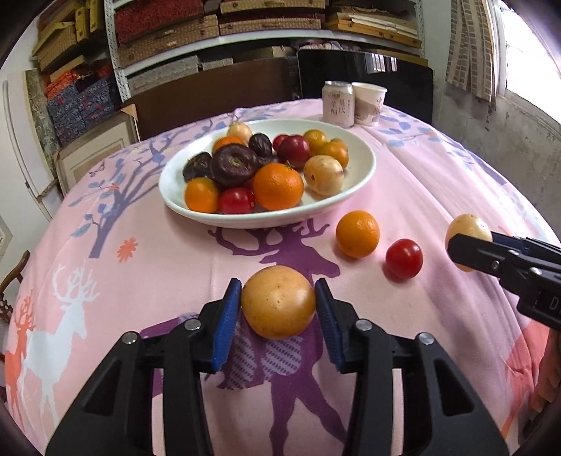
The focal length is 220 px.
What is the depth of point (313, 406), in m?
0.09
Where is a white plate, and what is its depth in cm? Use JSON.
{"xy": [361, 167], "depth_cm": 22.3}
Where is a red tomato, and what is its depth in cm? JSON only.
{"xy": [404, 255], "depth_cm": 13.5}
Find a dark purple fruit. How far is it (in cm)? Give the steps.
Location: (234, 163)
Edges: (210, 170), (258, 159)
Size in pixels = √((258 − 210)² + (170 − 159)²) = 49 px
True size ≈ 4.2 cm
Depth = focal length × true size ÷ size in pixels = 220 × 4.2 ÷ 49 = 18.9 cm
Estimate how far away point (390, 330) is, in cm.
12.0
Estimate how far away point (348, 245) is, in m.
0.15
